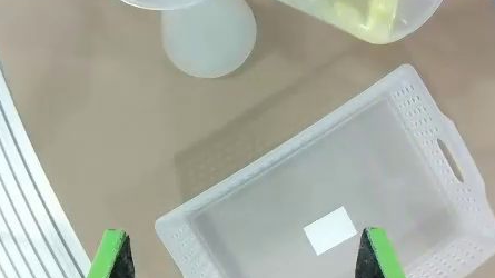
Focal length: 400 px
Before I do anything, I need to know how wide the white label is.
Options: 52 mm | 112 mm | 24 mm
52 mm
